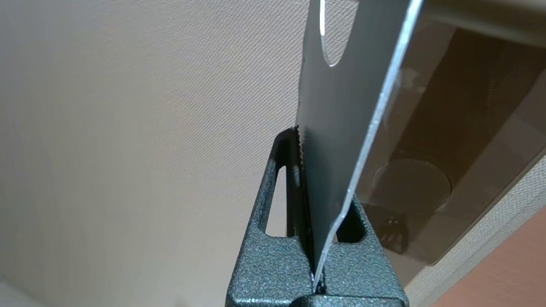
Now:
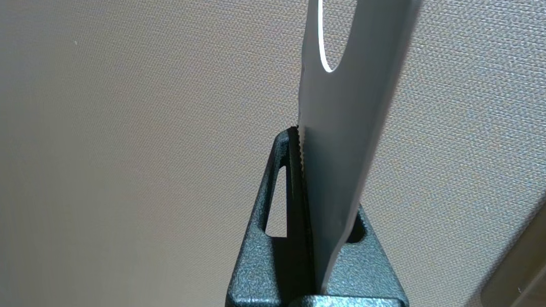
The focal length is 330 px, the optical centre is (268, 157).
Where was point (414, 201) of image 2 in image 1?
[264, 120]
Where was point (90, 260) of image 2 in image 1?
[41, 180]
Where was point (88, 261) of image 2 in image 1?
[40, 181]
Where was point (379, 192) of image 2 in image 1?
[239, 113]
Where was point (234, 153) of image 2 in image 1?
[127, 81]
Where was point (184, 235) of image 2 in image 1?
[108, 155]
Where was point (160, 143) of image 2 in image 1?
[68, 73]
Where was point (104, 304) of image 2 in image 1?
[64, 218]
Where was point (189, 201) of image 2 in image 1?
[103, 125]
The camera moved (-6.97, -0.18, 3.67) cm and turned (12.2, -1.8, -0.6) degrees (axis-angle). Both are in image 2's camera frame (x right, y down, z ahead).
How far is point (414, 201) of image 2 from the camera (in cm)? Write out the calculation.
Same point in image 1: (264, 120)
Lens distortion: small
With the camera's turn undone = (264, 120) rotated by (-12.2, 1.8, 0.6) degrees = (274, 191)
Shift in x = 274 - 414 = -140 px
Pixels from centre = 274 - 268 = 6 px
Depth = (focal length * move right - pixels from centre * move ahead) / shift = (330 * (-6.97) - 6 * 3.67) / (-140) = (-2300.1 - 22.02) / (-140) = -2322.12 / (-140) = 16.6 cm
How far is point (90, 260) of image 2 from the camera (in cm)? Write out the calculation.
Same point in image 1: (41, 180)
Lens distortion: small
With the camera's turn undone = (41, 180) rotated by (-12.2, 1.8, 0.6) degrees = (47, 249)
Shift in x = 47 - 90 = -43 px
Pixels from centre = 47 - 268 = -221 px
Depth = (focal length * move right - pixels from centre * move ahead) / shift = (330 * (-6.97) - (-221) * 3.67) / (-43) = (-2300.1 - (-811.07)) / (-43) = -1489.03 / (-43) = 34.6 cm
